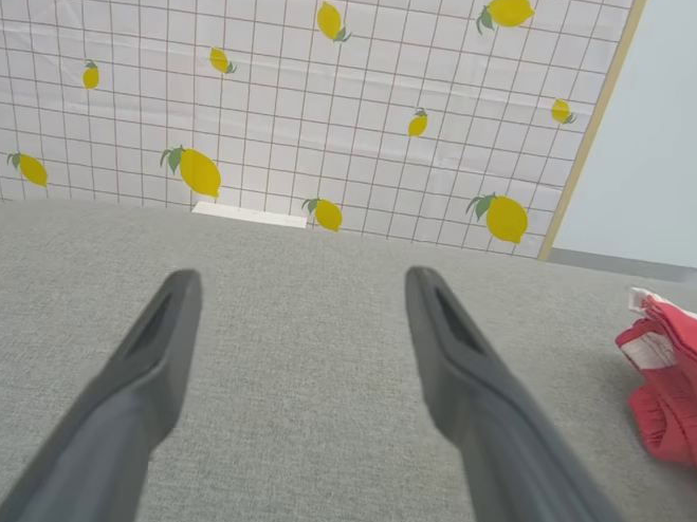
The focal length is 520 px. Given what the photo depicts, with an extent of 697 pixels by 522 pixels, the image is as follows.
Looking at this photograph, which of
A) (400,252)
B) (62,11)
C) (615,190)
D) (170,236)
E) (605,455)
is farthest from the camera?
(615,190)

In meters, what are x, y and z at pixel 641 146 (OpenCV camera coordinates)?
(0.592, -0.236, 1.123)

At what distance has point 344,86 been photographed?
88.7 centimetres

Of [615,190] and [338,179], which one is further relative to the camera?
[615,190]

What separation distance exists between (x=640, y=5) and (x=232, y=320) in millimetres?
858

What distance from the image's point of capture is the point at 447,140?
3.074ft

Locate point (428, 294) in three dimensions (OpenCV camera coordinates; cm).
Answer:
(1.5, 0.6, 10.1)

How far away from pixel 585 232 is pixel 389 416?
3.501 feet

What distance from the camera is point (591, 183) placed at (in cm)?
115.7

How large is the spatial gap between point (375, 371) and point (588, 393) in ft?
0.433

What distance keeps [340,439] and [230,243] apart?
0.214 metres

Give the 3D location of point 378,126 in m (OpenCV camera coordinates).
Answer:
(0.049, -0.240, 0.923)

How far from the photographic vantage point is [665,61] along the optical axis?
1.040 metres

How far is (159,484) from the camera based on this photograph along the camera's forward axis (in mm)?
226

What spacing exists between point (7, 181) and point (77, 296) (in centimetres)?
82.9

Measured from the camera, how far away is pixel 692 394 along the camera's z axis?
0.961 ft

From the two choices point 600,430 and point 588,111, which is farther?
point 588,111

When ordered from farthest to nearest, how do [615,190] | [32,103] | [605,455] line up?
[615,190] → [32,103] → [605,455]

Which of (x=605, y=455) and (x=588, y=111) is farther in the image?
(x=588, y=111)

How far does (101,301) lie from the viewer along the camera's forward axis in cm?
32.9

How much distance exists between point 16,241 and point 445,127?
2.389 feet

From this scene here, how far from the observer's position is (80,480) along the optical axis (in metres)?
0.062

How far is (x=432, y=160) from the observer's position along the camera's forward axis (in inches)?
37.63
